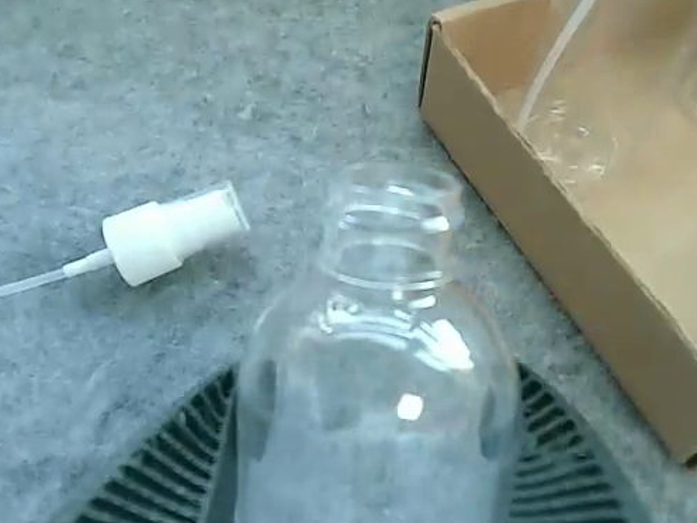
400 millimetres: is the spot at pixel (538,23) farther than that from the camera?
No.
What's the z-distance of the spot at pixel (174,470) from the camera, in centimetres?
Roughly 9.1 centimetres.
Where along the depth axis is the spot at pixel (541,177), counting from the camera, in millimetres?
Roughly 179 millimetres.
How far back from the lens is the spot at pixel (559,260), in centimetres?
Roughly 18.6 centimetres.
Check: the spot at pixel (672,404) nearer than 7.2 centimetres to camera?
No.
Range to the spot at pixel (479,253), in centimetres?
Roughly 20.9 centimetres.
